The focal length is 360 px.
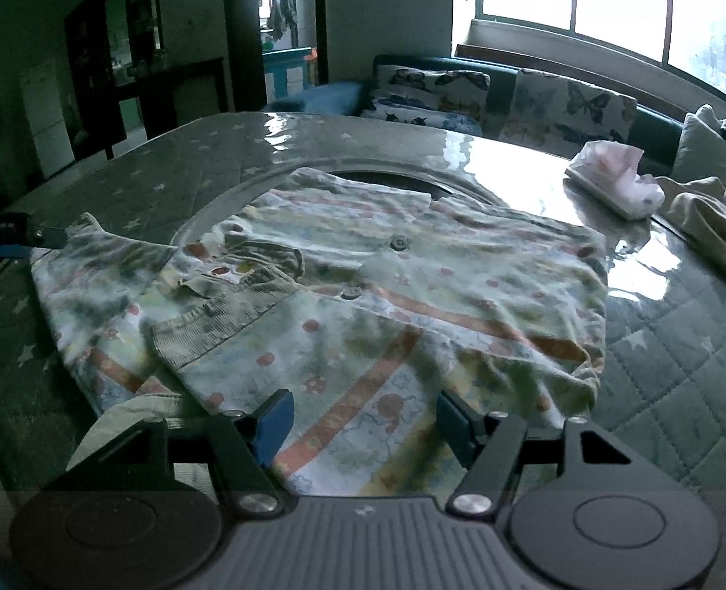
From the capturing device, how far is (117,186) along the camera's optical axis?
446mm

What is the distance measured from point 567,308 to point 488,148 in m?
0.363

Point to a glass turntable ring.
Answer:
[228, 200]

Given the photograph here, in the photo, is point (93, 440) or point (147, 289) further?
point (147, 289)

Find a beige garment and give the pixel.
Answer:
[708, 215]

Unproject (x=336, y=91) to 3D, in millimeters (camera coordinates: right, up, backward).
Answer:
(-130, 981, -1554)

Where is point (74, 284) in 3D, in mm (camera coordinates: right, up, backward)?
(-265, 13, -257)

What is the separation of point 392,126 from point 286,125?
0.188 meters

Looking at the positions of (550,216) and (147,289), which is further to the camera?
(550,216)

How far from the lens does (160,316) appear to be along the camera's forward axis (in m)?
0.212

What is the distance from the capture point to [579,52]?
1.647 m

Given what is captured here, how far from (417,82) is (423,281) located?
5.659 ft

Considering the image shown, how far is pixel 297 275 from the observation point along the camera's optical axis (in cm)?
25.7

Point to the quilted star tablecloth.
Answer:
(683, 362)

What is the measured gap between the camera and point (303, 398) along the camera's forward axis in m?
0.163

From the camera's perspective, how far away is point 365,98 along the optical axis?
174.2 cm

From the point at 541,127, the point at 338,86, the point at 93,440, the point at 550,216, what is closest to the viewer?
the point at 93,440

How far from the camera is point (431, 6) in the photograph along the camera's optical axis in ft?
4.911

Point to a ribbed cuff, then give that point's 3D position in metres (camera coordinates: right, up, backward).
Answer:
(218, 323), at (-0.084, -0.016, -0.199)

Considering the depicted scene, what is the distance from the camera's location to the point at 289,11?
3118 mm

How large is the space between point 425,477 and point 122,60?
4437 millimetres
